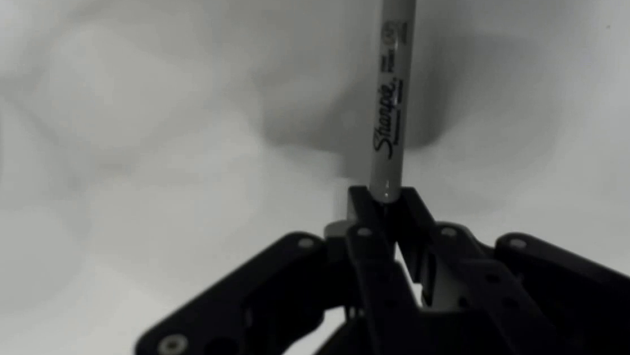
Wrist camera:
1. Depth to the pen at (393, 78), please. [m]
0.15 m
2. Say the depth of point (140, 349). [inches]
3 in
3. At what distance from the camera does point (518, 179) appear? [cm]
21 cm
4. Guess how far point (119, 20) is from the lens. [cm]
17 cm
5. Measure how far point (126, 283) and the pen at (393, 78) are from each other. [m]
0.18 m
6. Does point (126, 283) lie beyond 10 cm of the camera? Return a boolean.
True
